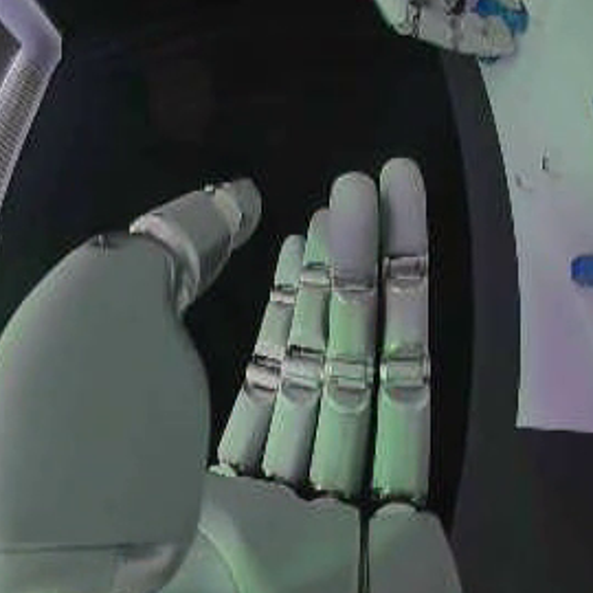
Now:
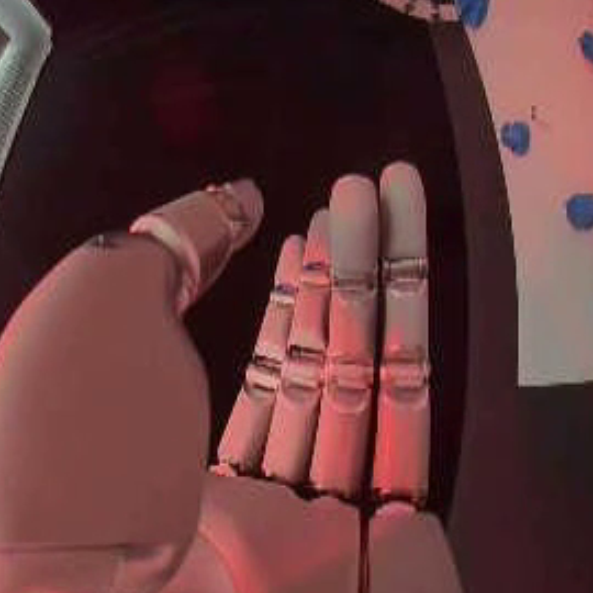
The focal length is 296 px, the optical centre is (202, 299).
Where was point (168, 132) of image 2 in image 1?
[177, 148]
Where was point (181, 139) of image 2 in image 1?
[190, 155]
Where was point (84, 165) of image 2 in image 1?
[93, 177]
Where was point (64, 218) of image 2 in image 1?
[73, 229]
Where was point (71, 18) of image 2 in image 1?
[81, 27]
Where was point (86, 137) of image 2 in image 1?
[96, 148]
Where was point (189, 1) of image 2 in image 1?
[200, 14]
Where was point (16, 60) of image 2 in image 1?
[26, 67]
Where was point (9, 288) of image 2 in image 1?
[16, 297]
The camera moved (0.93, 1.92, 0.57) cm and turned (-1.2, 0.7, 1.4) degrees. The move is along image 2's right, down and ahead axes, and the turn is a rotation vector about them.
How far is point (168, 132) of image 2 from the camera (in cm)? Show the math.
In image 1: (177, 148)
Lens distortion: too large to triangulate
Depth by eye ≈ 80.2 cm
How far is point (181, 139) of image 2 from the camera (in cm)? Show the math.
In image 1: (190, 155)
Lens distortion: too large to triangulate
Depth by eye ≈ 77.6 cm
